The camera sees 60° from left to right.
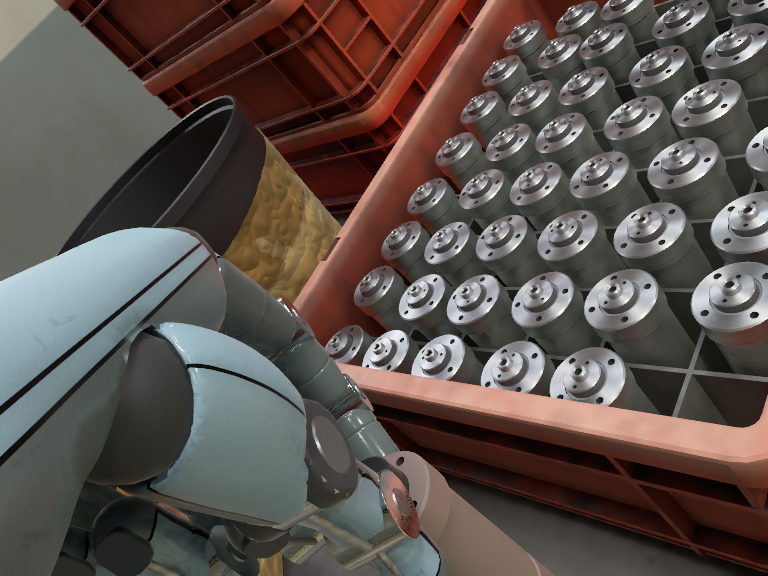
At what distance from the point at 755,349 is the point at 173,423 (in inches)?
8.89

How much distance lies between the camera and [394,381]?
308 millimetres

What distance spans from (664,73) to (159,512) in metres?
0.345

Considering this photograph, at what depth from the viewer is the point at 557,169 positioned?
37.3 cm

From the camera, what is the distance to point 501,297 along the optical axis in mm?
341

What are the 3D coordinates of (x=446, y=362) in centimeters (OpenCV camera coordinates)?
(3.1, 3.7, 33.0)

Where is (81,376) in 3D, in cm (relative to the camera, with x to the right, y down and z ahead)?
(-4.0, 1.2, 8.7)

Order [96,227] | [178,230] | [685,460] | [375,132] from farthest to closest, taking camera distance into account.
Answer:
[96,227] > [375,132] > [685,460] > [178,230]

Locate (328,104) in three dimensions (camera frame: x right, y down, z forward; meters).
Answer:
(-0.048, -0.157, 0.568)

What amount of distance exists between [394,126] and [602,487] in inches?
14.60

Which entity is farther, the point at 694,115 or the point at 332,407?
the point at 694,115

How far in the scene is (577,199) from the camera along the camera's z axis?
350 millimetres

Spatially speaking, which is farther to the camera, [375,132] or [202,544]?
[375,132]

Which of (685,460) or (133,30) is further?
(133,30)

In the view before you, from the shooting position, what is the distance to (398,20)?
1.889 ft

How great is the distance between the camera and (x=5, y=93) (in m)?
1.537

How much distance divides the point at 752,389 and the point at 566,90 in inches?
9.19

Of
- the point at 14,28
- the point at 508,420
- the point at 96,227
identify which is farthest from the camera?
the point at 14,28

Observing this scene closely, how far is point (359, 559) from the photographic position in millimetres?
161

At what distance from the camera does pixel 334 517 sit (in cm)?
14.9

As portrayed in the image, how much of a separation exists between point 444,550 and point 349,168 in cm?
51.1

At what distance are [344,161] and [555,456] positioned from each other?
44.0cm

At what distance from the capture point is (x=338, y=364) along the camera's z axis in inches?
13.65
